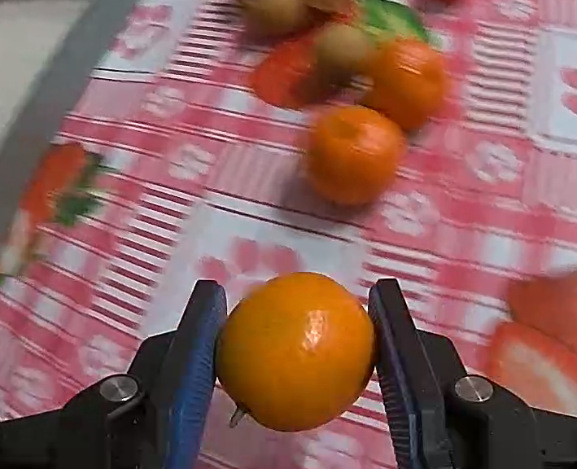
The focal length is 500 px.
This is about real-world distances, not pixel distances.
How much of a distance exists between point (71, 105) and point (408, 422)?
0.246m

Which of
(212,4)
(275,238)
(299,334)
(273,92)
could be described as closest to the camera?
(299,334)

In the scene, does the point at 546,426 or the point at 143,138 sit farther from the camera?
the point at 143,138

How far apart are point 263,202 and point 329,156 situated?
4.1 cm

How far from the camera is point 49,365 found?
7.58 inches

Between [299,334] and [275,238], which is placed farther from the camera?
[275,238]

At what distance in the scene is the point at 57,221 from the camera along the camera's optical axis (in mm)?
221

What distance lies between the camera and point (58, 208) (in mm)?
224

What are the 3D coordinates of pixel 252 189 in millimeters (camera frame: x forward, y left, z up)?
(203, 15, 18)

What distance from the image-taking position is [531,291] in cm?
16.0

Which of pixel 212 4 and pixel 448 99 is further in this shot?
pixel 212 4

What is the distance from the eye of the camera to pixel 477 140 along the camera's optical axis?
0.187m

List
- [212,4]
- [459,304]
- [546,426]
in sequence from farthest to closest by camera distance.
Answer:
[212,4] → [459,304] → [546,426]

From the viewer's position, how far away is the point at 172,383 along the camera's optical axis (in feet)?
0.265

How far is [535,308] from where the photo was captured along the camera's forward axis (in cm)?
15.8

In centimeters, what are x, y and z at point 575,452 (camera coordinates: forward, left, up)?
(6.6, -4.6, -3.7)

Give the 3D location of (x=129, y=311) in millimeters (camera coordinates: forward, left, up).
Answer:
(194, 64, -32)

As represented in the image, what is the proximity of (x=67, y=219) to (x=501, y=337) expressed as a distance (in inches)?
7.48

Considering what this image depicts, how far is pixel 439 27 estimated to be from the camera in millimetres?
214

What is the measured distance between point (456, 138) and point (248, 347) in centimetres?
13.5

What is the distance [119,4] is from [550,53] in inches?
9.22

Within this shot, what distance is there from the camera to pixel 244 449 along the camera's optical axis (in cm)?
16.3

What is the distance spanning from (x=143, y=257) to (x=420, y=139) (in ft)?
0.403
